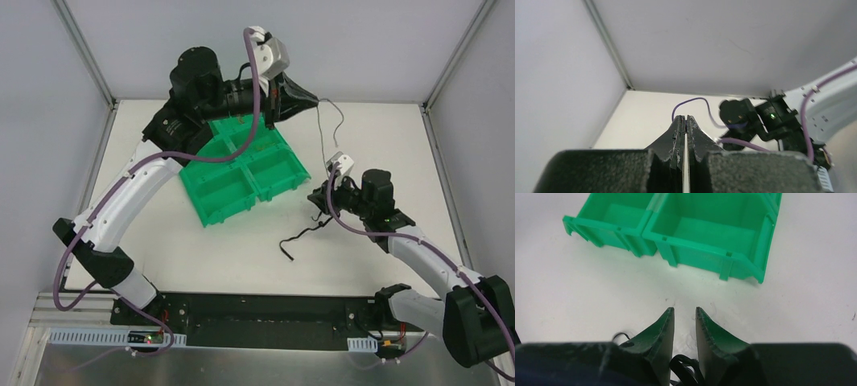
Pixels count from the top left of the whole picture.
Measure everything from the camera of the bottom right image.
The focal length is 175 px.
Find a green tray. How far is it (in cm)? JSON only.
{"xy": [704, 253], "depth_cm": 23.7}
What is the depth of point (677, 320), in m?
0.28
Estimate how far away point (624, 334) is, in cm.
27.8
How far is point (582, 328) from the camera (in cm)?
29.0
